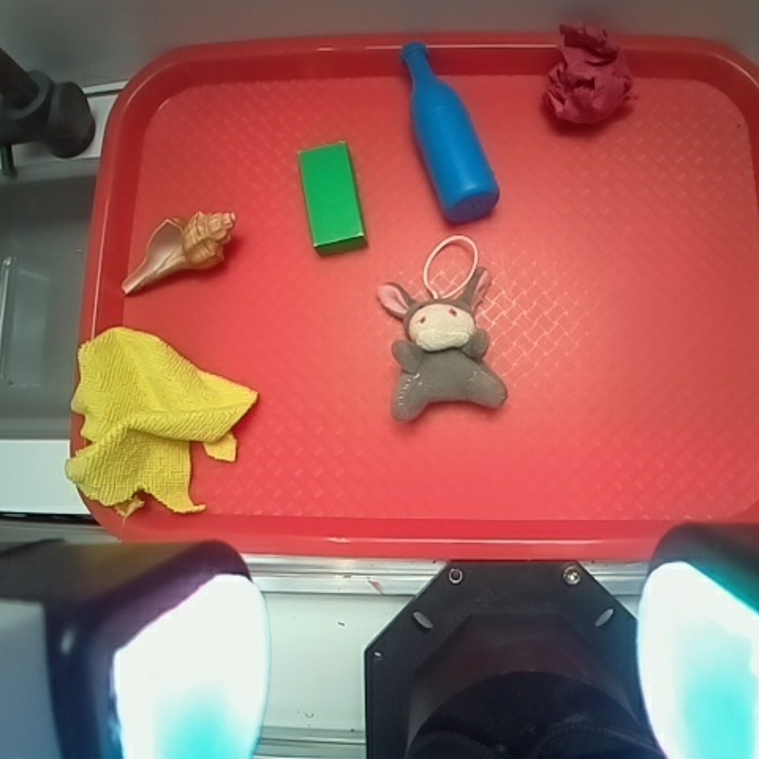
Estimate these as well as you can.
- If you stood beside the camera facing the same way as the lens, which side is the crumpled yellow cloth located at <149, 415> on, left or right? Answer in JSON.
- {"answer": "left"}
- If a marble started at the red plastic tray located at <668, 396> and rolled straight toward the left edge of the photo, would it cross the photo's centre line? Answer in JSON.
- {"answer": "yes"}
